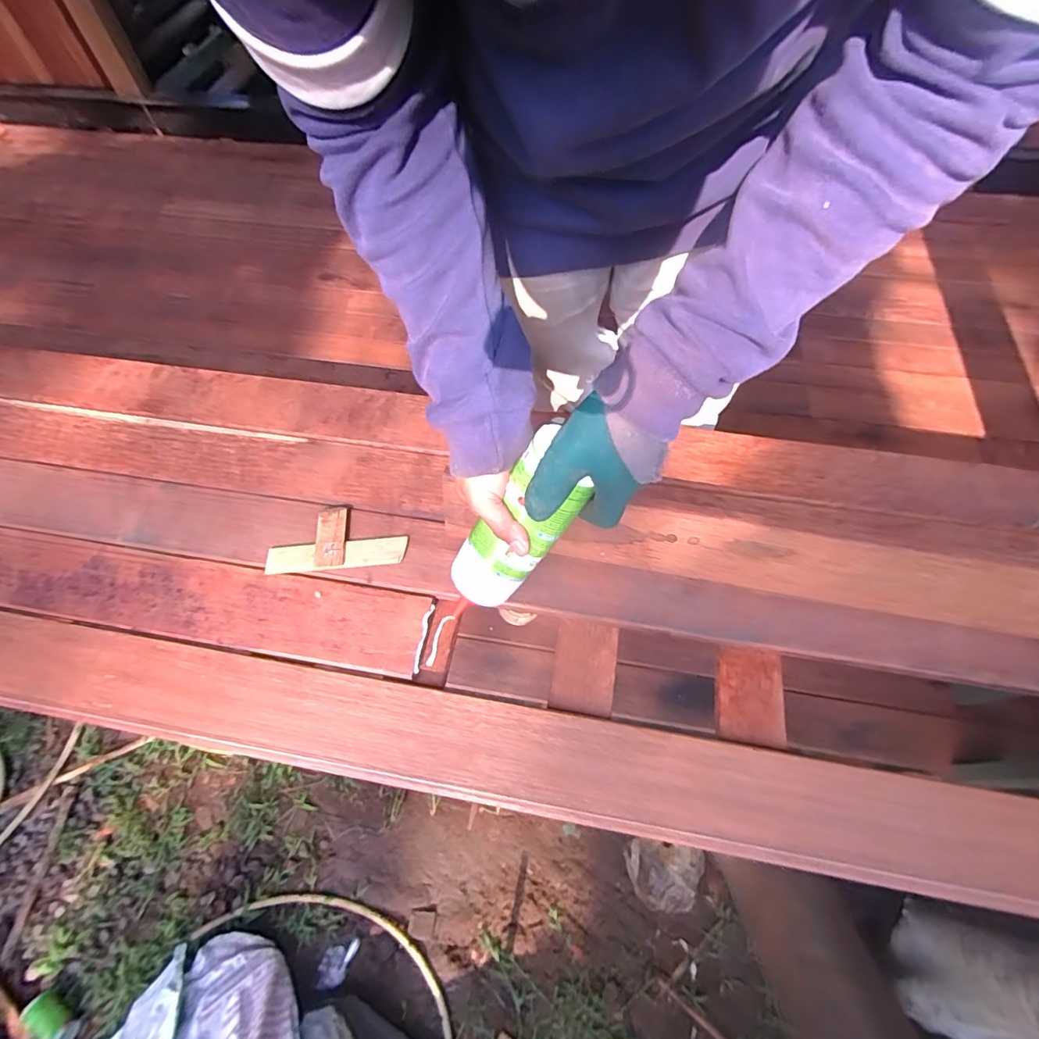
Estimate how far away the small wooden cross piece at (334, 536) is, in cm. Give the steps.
Edge pixels: (267, 551), (408, 538)
True size ≈ 16.4 cm
Apparent size = √((408 − 267)² + (551 − 538)²) = 142 px
Focal length ≈ 500 px
Depth = focal length × true size ÷ apparent size = 500 × 16.4 ÷ 142 = 57.7 cm
